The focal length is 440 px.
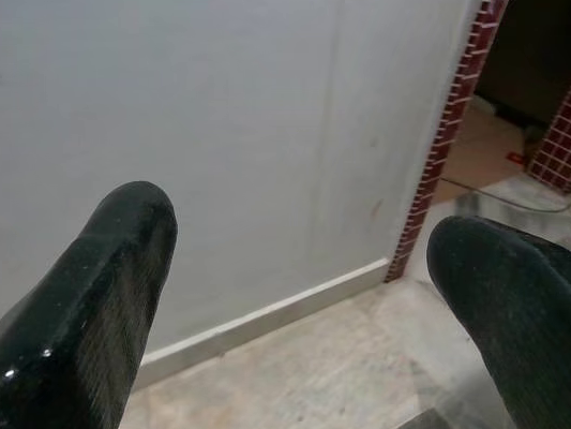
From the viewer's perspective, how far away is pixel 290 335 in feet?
3.36

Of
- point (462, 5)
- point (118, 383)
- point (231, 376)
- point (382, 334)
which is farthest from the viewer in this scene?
point (382, 334)

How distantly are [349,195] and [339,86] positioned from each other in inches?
9.90

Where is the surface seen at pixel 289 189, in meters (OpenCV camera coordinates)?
(0.007, -0.047, 0.810)

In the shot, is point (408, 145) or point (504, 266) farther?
point (408, 145)

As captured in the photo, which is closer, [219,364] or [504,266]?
[504,266]

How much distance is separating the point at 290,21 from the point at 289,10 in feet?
0.06

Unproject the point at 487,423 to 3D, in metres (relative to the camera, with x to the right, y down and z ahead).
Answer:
(0.424, 0.436, 0.927)

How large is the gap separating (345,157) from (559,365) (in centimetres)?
79.5

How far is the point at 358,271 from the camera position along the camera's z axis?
1090 millimetres

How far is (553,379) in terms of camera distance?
0.223ft

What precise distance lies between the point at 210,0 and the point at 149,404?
73.5 cm

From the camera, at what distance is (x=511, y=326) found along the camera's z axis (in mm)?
77

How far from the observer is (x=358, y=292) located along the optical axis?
113.6 cm

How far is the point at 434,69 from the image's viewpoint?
33.31 inches

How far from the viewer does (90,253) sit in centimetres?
7.0

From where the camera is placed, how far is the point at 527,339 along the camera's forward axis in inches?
2.87

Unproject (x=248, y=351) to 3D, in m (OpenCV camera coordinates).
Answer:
(-0.084, 0.303, 0.973)

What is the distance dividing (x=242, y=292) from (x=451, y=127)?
0.56m

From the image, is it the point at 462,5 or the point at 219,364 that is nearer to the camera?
the point at 462,5

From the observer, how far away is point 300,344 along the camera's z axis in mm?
1007

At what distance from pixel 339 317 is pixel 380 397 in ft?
0.69

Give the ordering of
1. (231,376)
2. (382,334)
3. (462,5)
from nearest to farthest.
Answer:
(462,5) < (231,376) < (382,334)
